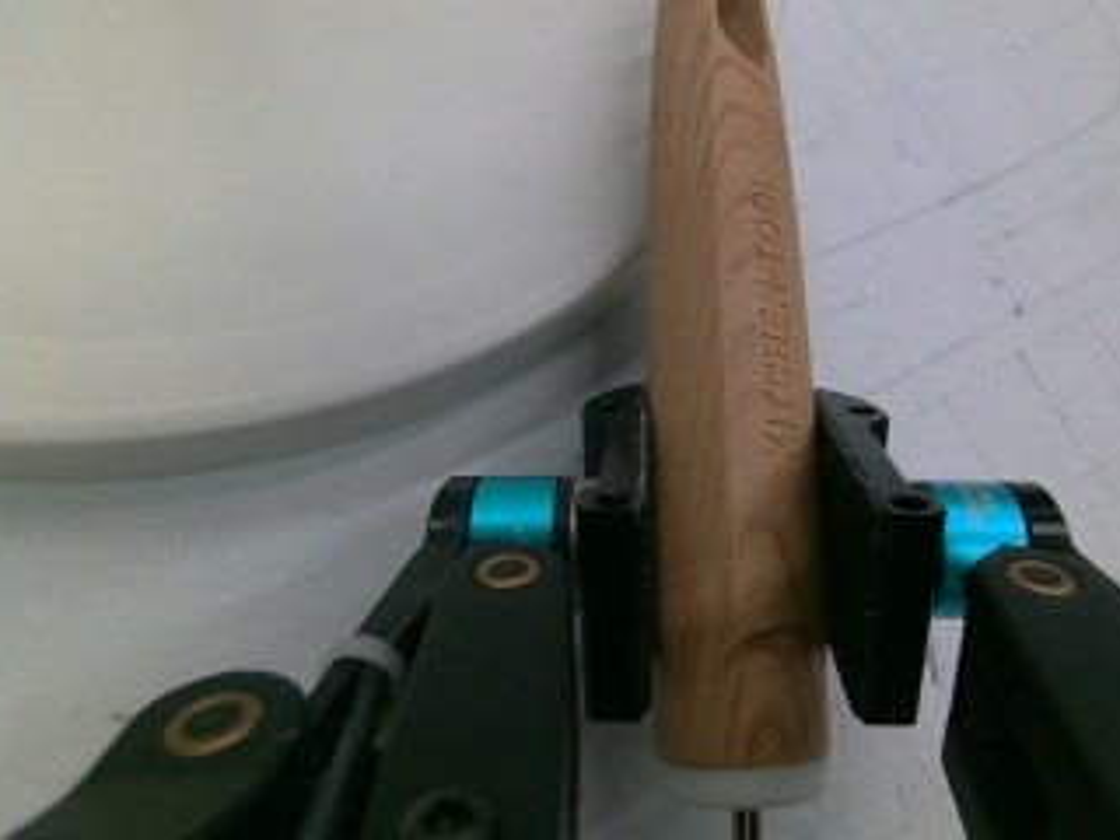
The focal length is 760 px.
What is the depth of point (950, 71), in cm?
15.8
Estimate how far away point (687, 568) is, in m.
0.08
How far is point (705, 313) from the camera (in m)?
0.09
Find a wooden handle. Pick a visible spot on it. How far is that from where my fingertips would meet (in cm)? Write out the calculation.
Where the fingertips would meet: pixel (719, 470), depth ≈ 11.4 cm
Wooden handle: pixel (740, 642), depth ≈ 7.7 cm
Ahead = object depth − fingertip depth = 7.7 − 11.4 = -3.7 cm
Right of the fingertips ≈ -0.1 cm
Down from the fingertips ≈ 1.5 cm
Distance = √(ahead² + right² + down²) = √((-3.7)² + (-0.1)² + 1.5²) = 4.0 cm
